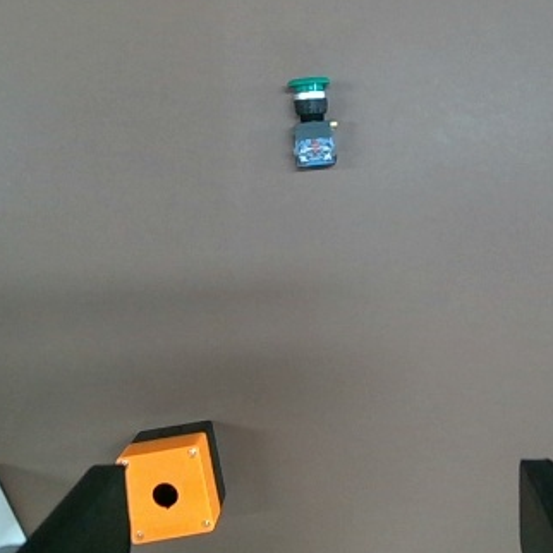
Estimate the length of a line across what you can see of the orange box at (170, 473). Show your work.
Real size ≈ 9.7 cm
Edges: (162, 427), (181, 535)
Apparent size = √((181 - 162)² + (535 - 427)²) = 110 px
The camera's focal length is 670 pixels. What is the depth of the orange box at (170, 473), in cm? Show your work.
Distance = focal length · real size / apparent size = 670 · 9.7 / 110 = 59.1 cm
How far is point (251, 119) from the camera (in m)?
0.608
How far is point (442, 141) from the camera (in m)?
0.616
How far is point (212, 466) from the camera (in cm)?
59.7
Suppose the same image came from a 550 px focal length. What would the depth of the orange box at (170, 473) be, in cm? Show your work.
Distance = focal length · real size / apparent size = 550 · 9.7 / 110 = 48.5 cm
